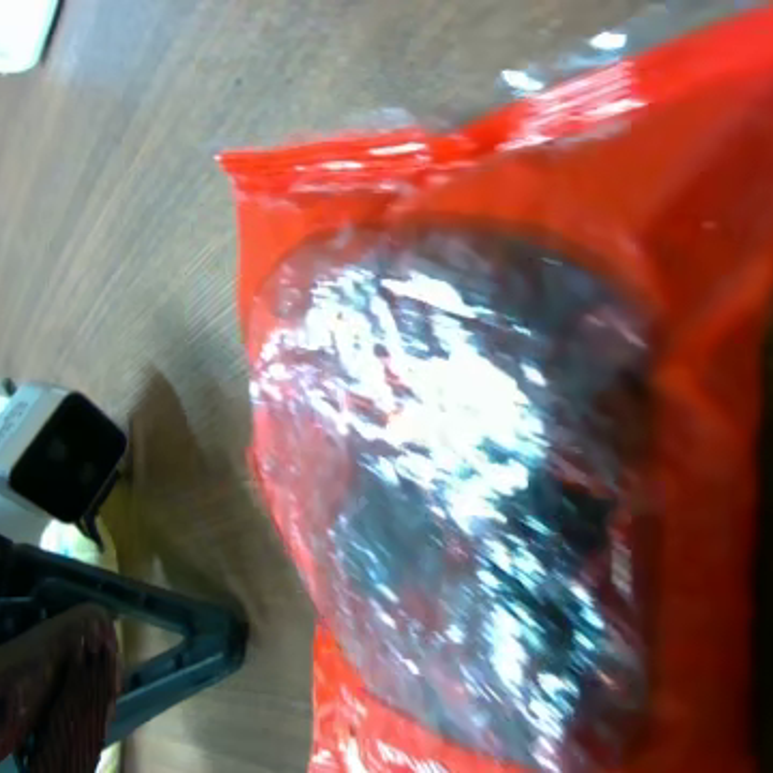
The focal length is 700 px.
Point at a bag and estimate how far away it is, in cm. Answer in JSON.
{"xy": [503, 432], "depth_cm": 8.0}
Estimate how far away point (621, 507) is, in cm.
7.5
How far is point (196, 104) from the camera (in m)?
0.214
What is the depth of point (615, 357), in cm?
7.3
